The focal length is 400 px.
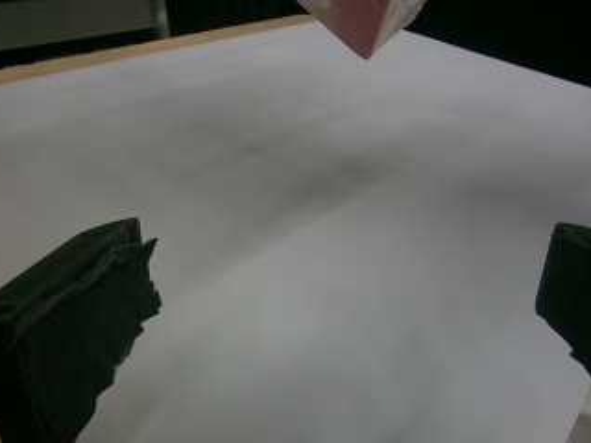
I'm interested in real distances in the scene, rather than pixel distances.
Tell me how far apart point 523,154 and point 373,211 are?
171 millimetres

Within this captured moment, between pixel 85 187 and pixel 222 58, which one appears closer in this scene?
pixel 85 187

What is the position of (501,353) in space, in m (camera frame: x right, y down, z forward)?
(0.101, 0.065, 0.193)

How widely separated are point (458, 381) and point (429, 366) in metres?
0.01

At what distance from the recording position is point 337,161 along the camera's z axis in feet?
1.04

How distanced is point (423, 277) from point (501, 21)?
62.3cm

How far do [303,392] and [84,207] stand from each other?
7.24 inches

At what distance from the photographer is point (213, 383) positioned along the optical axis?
17.6 cm

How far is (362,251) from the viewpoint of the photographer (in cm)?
24.2

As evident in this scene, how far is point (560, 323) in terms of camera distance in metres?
0.08

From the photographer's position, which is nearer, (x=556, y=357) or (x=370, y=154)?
(x=556, y=357)

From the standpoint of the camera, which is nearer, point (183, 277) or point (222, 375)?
point (222, 375)

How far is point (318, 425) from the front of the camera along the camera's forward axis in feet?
0.54

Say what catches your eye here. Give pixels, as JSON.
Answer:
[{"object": "box", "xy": [366, 23]}]

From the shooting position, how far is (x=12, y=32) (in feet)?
4.21

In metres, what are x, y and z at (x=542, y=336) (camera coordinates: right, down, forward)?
(0.127, 0.059, 0.201)

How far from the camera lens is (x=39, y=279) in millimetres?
67

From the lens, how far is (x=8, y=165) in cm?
29.1
